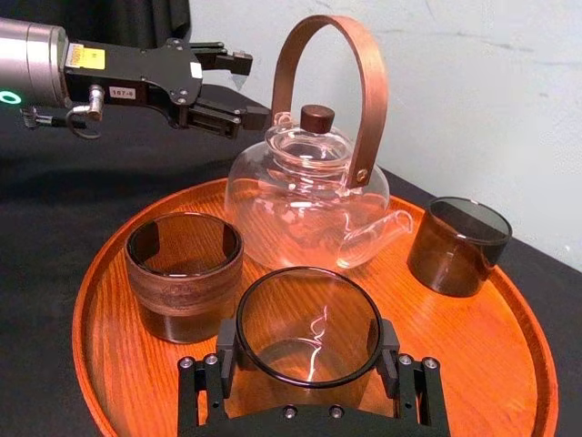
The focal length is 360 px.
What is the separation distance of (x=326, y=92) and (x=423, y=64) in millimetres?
176

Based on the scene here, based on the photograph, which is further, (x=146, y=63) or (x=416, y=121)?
(x=416, y=121)

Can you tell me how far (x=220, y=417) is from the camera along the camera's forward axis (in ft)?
0.446

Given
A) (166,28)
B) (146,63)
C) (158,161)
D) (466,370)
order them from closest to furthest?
1. (466,370)
2. (146,63)
3. (158,161)
4. (166,28)

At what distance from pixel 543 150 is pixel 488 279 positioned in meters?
0.156

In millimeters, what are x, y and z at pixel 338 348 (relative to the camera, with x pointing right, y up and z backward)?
(25, -68, -195)

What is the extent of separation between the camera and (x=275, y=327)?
198 millimetres

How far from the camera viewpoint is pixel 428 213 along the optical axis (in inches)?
11.46

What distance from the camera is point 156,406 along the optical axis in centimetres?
19.4

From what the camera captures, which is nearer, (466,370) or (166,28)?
(466,370)

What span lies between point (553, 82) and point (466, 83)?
0.085 metres

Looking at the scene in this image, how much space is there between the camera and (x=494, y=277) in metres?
0.311

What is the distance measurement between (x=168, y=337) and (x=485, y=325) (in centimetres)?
23.0

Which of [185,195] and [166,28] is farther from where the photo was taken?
[166,28]

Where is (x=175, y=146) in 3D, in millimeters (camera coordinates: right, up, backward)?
(-165, 109, -499)

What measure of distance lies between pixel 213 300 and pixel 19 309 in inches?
5.71

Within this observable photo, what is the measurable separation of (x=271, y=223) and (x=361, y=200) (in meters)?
0.069

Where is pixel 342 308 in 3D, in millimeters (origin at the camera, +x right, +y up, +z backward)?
(26, -44, -189)

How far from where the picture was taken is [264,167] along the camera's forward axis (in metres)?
0.280

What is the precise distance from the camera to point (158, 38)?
866 millimetres

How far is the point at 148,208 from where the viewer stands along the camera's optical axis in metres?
0.330

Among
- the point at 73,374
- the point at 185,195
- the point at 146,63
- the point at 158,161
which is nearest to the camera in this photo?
the point at 73,374

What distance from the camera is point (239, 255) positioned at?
219 mm
